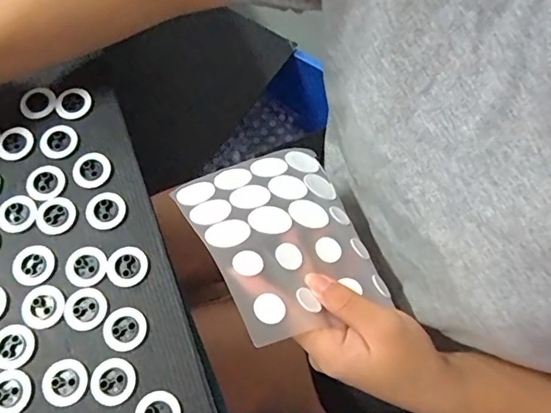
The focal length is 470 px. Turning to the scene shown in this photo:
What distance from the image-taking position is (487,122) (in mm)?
259

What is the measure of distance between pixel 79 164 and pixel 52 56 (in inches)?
3.32

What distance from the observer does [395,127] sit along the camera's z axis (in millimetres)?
302

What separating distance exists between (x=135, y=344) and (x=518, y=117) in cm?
27.2

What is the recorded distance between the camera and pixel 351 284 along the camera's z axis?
299 mm

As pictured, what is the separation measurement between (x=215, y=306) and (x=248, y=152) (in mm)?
679

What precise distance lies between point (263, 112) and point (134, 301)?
92.7 centimetres

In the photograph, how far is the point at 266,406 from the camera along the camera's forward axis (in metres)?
0.521

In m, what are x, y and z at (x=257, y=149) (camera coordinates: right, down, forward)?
(-0.045, -0.145, 1.181)

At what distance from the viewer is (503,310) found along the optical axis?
0.264m

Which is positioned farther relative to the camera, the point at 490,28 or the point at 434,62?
the point at 434,62

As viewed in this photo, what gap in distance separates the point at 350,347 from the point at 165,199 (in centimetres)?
37.7

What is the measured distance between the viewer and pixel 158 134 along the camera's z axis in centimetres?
97.0

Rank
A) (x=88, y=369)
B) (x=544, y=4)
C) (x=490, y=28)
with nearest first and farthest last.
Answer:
(x=544, y=4)
(x=490, y=28)
(x=88, y=369)

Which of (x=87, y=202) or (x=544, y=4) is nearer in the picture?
(x=544, y=4)

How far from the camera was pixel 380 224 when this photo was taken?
36.5cm

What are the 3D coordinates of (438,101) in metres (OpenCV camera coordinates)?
(0.097, -0.063, 0.278)

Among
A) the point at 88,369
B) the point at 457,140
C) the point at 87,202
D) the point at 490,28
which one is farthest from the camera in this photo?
the point at 87,202

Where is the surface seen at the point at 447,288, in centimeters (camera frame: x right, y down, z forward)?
(11.0, 5.3, 29.8)

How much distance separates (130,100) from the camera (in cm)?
91.2

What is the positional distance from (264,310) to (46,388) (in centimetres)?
16.0

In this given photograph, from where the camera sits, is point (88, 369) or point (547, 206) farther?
point (88, 369)

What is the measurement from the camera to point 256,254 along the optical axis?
0.281 metres
